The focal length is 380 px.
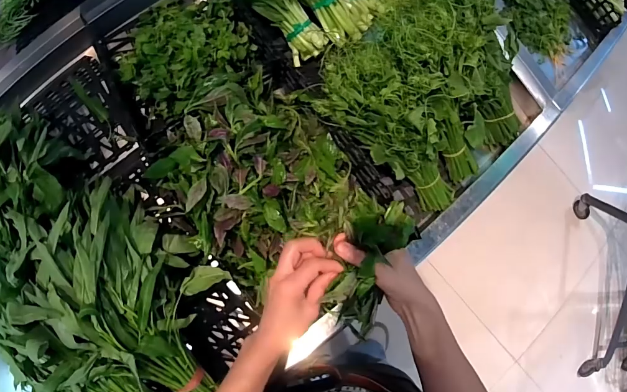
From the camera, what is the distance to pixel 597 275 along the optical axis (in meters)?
1.381

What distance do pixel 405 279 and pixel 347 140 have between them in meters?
0.262

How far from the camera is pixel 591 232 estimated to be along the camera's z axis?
1428 mm

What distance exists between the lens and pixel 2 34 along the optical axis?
700mm

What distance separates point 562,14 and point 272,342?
1.060 metres

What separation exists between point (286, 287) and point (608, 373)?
1790 mm

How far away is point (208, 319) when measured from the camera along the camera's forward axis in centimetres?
62.5

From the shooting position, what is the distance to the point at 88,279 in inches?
16.91

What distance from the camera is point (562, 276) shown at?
1382 mm

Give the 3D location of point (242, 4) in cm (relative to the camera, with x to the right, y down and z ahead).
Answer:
(-13.4, -34.0, 61.9)

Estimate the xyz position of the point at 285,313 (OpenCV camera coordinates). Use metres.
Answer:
(-0.031, 0.126, 0.400)

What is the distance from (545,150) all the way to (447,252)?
66.5 centimetres

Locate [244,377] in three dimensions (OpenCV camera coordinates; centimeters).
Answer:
(-7.8, 20.2, 38.6)

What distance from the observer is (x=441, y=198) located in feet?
2.176

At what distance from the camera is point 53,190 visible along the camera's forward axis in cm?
44.5

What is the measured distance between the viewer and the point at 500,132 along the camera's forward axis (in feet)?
2.350
